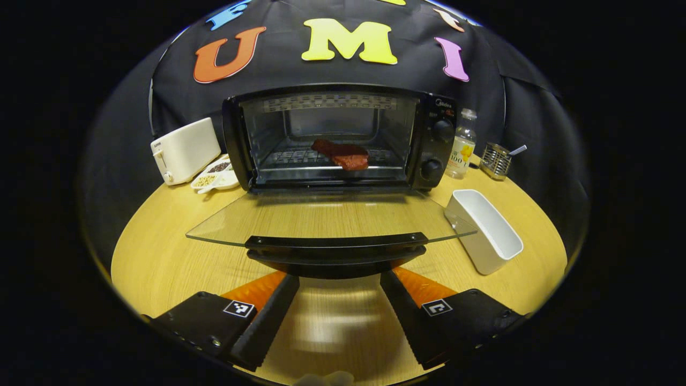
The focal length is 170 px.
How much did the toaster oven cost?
I can't tell its price from the photo.
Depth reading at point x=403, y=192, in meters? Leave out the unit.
0.274
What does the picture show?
A gripper faces an open toaster oven with a reddish-brown item inside, on a wooden table with a bottle, a white container and other items, in front of a dark backdrop with colorful letters.
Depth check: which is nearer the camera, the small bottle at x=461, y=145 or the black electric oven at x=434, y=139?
black electric oven
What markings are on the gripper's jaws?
Each jaw has a square black-and-white marker on it.
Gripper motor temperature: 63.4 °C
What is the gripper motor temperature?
63.4 °C
